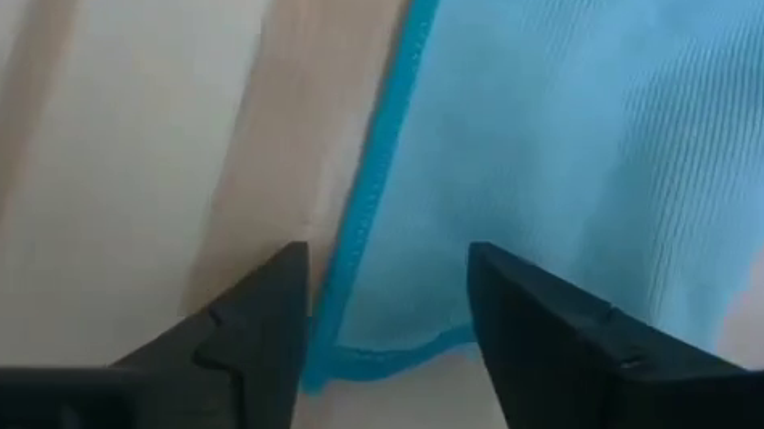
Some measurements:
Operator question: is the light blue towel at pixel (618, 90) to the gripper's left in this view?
no
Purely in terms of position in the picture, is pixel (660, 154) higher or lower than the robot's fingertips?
higher
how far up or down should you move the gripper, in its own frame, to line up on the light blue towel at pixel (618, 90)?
0.029 m up
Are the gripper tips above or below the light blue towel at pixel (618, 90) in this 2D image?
below
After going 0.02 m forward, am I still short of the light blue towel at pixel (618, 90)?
yes
